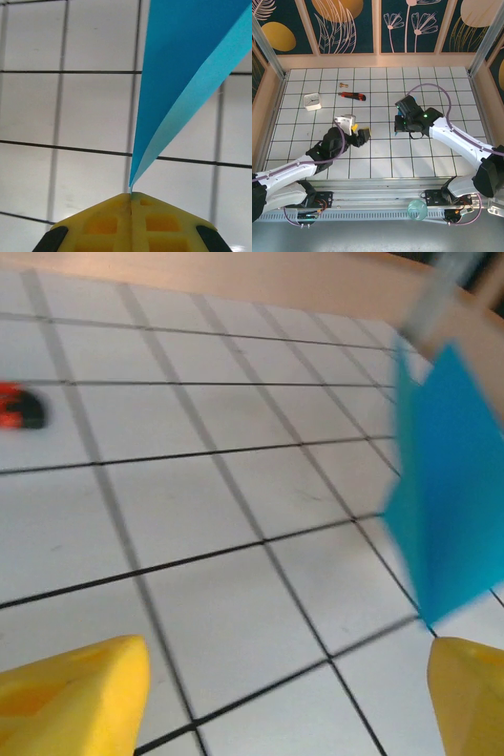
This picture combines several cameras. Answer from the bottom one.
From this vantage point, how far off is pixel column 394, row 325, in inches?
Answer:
Somewhere near 31.0 in.
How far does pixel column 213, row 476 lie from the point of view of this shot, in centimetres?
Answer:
Roughly 35.8 cm from the viewpoint.
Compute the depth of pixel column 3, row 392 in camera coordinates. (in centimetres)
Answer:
The depth is 31.5 cm.
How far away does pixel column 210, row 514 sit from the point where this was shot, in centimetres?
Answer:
Estimated at 33.0 cm.
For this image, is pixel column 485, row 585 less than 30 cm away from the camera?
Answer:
yes
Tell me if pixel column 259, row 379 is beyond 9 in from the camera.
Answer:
yes
